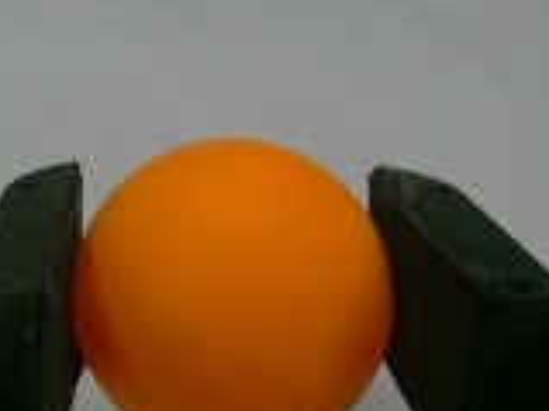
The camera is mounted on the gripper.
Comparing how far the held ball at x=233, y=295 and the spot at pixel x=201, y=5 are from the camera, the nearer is the held ball at x=233, y=295.
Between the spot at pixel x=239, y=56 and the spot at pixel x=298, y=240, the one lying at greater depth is the spot at pixel x=239, y=56.
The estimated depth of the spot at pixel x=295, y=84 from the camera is 23.1cm.
